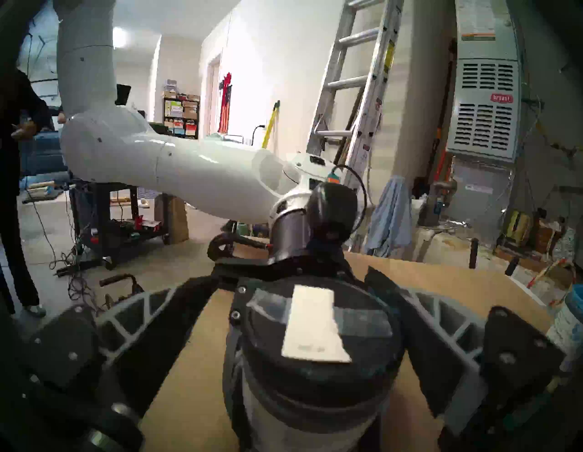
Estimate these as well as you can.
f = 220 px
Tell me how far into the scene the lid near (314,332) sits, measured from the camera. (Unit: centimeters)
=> Approx. 8.0 cm.
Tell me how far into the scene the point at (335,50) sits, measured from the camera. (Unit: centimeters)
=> Approx. 128.4 cm.
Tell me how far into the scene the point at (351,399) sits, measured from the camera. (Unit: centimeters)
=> Approx. 6.3 cm.
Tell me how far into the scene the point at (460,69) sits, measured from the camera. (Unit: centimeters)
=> Approx. 95.2 cm.
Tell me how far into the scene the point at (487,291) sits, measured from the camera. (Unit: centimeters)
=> Approx. 26.9 cm.
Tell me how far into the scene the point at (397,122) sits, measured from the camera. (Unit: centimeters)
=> Approx. 125.6 cm.
